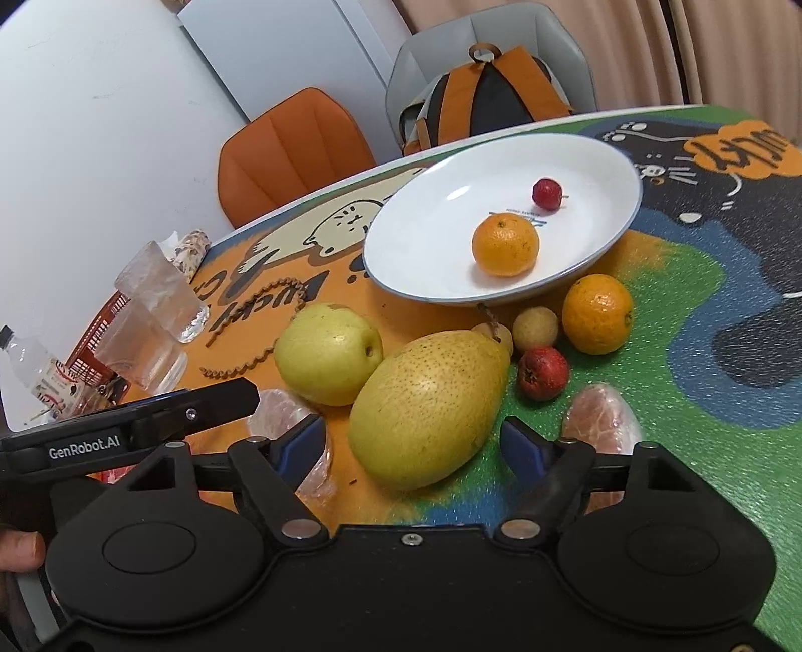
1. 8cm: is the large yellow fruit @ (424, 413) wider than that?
No
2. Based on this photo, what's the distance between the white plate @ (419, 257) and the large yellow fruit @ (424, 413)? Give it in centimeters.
As the crow flies, the white plate @ (419, 257) to the large yellow fruit @ (424, 413) is 16.0cm.
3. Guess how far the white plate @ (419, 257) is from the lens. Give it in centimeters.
Measured from the camera, the white plate @ (419, 257) is 27.9cm away.
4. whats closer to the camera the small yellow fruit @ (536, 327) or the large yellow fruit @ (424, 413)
Comparing the small yellow fruit @ (536, 327) with the large yellow fruit @ (424, 413), the nearer to the camera is the large yellow fruit.
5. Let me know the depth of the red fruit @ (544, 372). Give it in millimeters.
The distance between the lens and the red fruit @ (544, 372) is 164mm.
